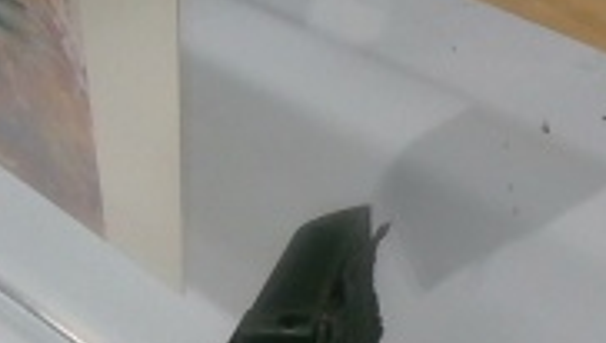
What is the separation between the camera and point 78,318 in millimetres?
229

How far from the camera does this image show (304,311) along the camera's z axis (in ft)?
0.252

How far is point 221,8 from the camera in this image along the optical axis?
34.2 cm

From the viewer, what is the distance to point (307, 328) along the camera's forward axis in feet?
0.243

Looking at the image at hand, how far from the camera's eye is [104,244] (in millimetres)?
249

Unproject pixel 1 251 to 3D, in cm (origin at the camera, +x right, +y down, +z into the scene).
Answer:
(-9.4, 2.6, 25.1)

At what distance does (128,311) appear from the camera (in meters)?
0.229

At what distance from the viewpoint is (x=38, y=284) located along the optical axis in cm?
24.0

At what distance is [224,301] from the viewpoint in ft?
0.750
